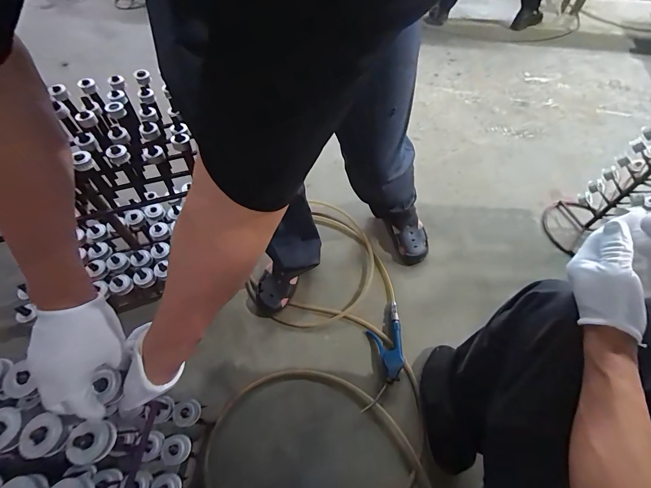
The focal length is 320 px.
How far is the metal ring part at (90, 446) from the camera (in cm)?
38.2
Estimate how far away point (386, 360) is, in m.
0.774
